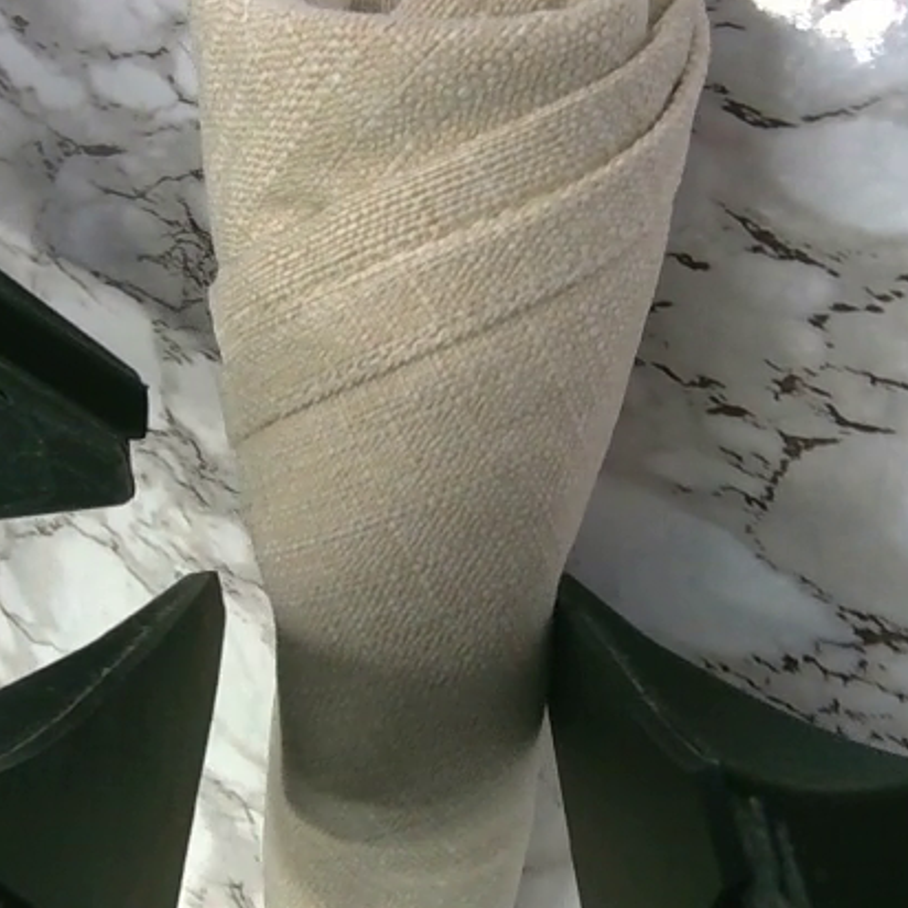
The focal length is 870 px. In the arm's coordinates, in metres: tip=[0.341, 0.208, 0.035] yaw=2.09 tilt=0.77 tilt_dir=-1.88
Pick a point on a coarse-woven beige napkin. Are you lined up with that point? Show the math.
Coarse-woven beige napkin: at (444, 126)
Where the gripper would land if lowered vertically: (378, 592)
Gap right in the picture ≈ 0.029 m
Gap up in the picture ≈ 0.072 m
Picture right, in the arm's axes = (cos(yaw), sin(yaw)) = (cos(2.09), sin(2.09)) = (-0.496, 0.868)
Picture up, in the arm's axes = (-sin(yaw), cos(yaw)) = (-0.868, -0.496)
Move = gap right × picture right + gap up × picture up = 0.029 × (-0.496, 0.868) + 0.072 × (-0.868, -0.496) = (-0.077, -0.011) m
New position = tip + move = (0.341, 0.208) + (-0.077, -0.011) = (0.264, 0.197) m
Length of the move = √((-0.077)² + (-0.011)²) = 0.078 m
Lined up (within 0.02 m)? 0.078 ≥ 0.02, so no
